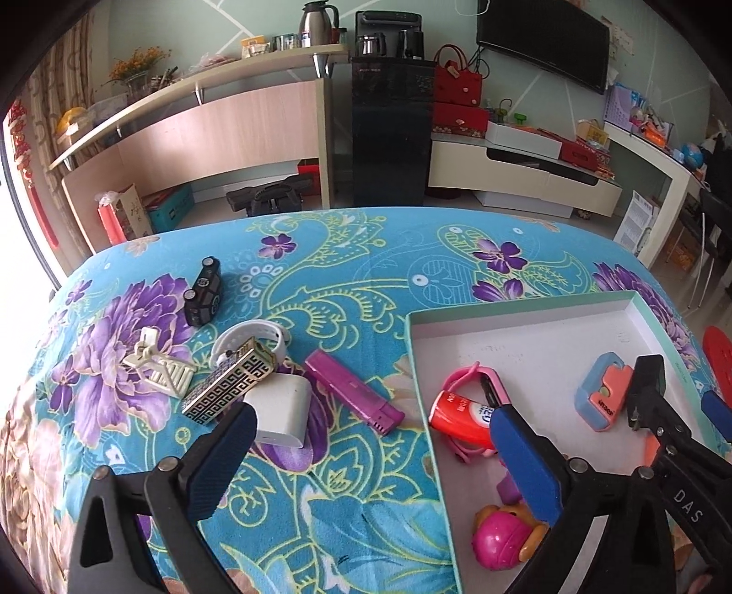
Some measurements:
1. Compared with the red tube at 458,418, is the cream clip at 160,366 closer to the camera? Answer yes or no.
no
2. In this picture, how far from the camera is the pink toy at 501,533? (Unit: cm) Digits only.
9.6
3. Is the patterned lighter at 229,384 nearer to the point the photo was taken from than the surface at 450,294? Answer yes or no.
yes
4. What's the camera depth reading for the black cabinet at 391,133? (Unit: cm) Digits only.
94.9
5. Tell me: the black toy car at 204,290 or the purple lighter at 352,393, which is nearer the camera?
purple lighter
6. How far does the camera sit from the white charger at 282,414? (Unit: cm) Digits only.
15.6
7. In this picture, how far from the camera is the surface at 307,305? (Unit: cm) Digits only.
24.1
8. For this image, is the surface at 577,331 less than 9 centimetres away from the camera? Answer yes or no.
no
